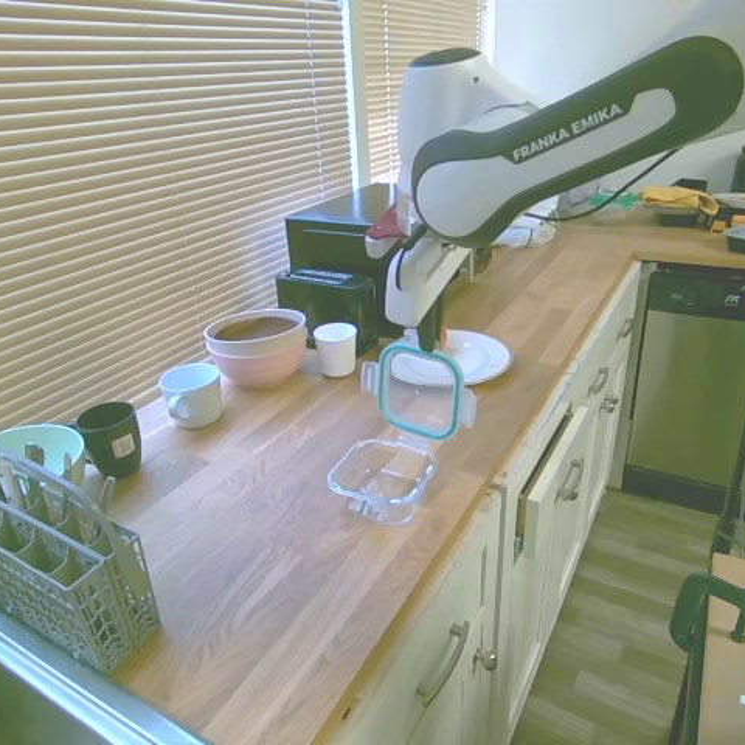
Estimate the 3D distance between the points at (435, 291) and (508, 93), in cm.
22.1
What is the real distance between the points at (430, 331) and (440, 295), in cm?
5.0
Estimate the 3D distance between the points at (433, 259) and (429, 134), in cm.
13.1
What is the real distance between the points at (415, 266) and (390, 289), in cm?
3.8
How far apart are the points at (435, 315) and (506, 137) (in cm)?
30.7
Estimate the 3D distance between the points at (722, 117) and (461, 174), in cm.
18.0
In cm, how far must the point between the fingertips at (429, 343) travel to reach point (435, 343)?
1.6
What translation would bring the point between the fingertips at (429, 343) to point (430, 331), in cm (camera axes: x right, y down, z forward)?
-0.1, -1.4, -3.1
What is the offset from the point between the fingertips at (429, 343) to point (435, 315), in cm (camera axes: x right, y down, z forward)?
0.2, -3.2, -5.1
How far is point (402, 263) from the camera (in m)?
0.620
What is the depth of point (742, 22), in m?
0.373
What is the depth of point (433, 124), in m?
0.574
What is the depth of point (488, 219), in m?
0.497
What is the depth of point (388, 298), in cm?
65.4
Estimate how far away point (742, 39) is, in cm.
37.3
